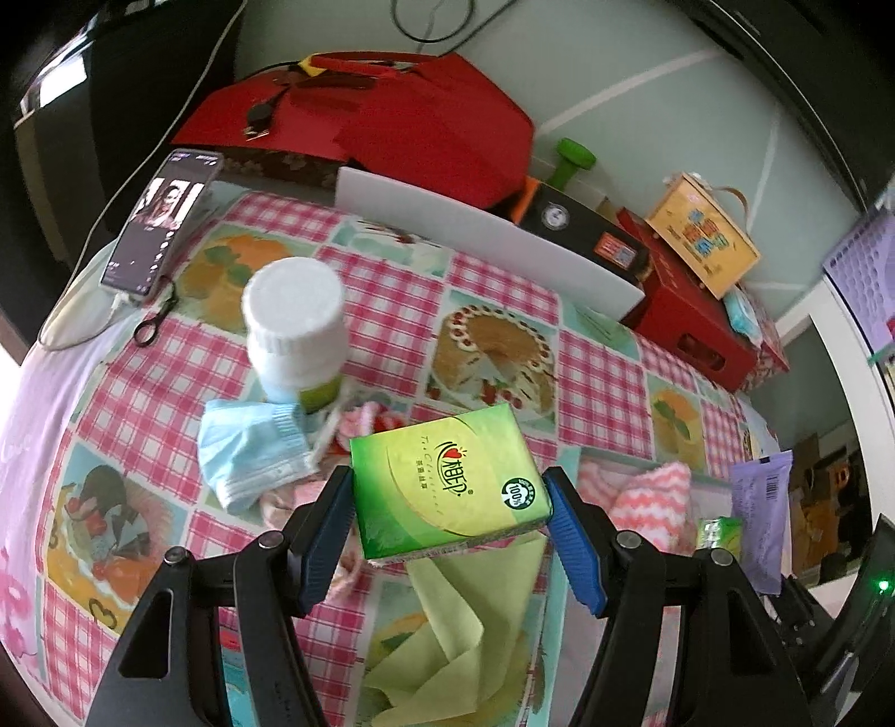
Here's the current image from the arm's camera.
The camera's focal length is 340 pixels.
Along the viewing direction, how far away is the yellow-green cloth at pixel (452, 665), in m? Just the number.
0.154
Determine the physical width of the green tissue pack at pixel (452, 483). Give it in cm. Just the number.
5.8
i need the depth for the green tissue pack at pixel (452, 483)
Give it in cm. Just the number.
10.3
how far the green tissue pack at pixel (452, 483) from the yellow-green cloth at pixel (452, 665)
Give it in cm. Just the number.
14.5
